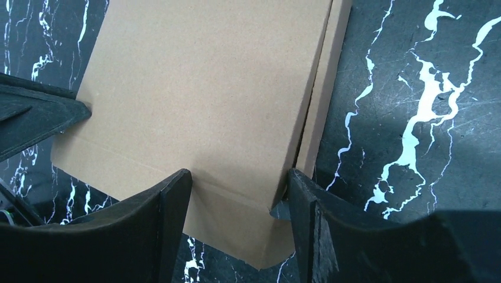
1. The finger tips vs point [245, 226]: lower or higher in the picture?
Higher.
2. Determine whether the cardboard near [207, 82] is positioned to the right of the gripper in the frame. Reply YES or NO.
NO
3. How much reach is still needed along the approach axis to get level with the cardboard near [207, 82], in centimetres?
About 5.0 cm.
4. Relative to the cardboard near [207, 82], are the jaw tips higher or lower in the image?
Lower.
